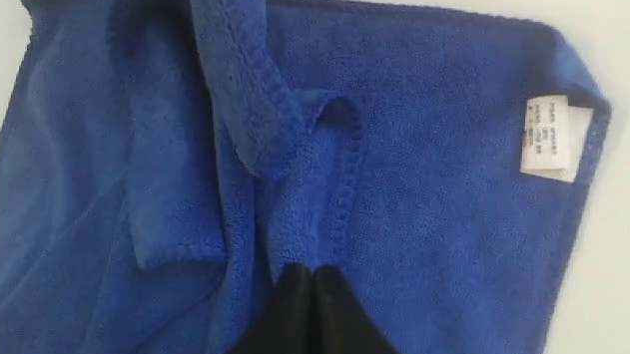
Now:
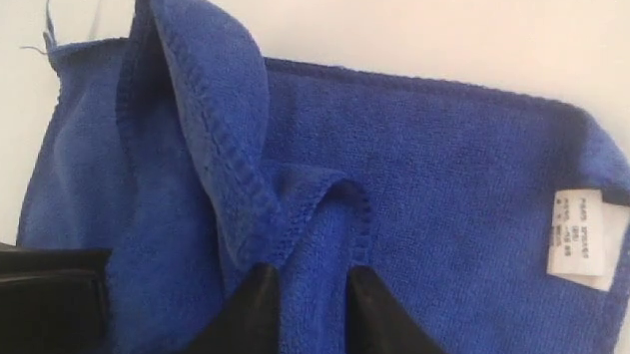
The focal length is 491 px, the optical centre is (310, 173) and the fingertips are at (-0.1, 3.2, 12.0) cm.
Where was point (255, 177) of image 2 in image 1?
[281, 87]
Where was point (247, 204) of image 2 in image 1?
[271, 112]
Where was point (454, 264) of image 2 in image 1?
[438, 171]
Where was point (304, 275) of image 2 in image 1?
[301, 188]
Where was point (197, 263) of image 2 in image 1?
[193, 181]
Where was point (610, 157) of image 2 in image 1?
[574, 66]
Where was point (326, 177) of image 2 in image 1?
[323, 96]
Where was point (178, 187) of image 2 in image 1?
[170, 112]
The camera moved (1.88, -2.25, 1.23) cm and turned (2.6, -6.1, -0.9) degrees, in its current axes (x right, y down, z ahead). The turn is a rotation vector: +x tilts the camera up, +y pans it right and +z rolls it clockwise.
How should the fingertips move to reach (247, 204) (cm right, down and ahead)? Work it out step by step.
Match in image 1: (271, 112)
Lens distortion: small
Without the rotation = (271, 112) rotated by (-2.6, 6.1, 0.9) degrees = (324, 134)
Shift in x = 324 - 247 = 77 px
Pixels from centre = 324 - 310 = 14 px
Depth = (focal length * move right - pixels from centre * move ahead) / shift = (491 * 1.88 - 14 * 1.23) / 77 = (923.08 - 17.22) / 77 = 905.86 / 77 = 11.8 cm
Right of the camera = (x - centre x) * depth / focal length = (247 - 310) * 11.8 / 491 = -1.5 cm
Down from the camera = (y - centre y) * depth / focal length = (204 - 173) * 11.8 / 491 = 0.7 cm
From the fingertips = (right, down, depth) - fingertips = (-1.5, 0.7, 11.8) - (-0.1, 3.2, 12.0) = (-1.4, -2.5, -0.2) cm
Between the fingers? no
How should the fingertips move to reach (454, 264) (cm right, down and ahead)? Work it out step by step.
Match in image 1: (438, 171)
Lens distortion: small
Without the rotation = (438, 171) rotated by (-2.6, 6.1, 0.9) degrees = (496, 196)
Shift in y = 196 - 264 = -68 px
Pixels from centre = 196 - 173 = 23 px
Depth = (focal length * move down - pixels from centre * move ahead) / shift = (491 * (-2.25) - 23 * 1.23) / (-68) = (-1104.75 - 28.29) / (-68) = -1133.04 / (-68) = 16.7 cm
Right of the camera = (x - centre x) * depth / focal length = (454 - 310) * 16.7 / 491 = 4.9 cm
Down from the camera = (y - centre y) * depth / focal length = (264 - 173) * 16.7 / 491 = 3.1 cm
From the fingertips = (right, down, depth) - fingertips = (4.9, 3.1, 16.7) - (-0.1, 3.2, 12.0) = (5.0, -0.1, 4.7) cm
Between the fingers? no
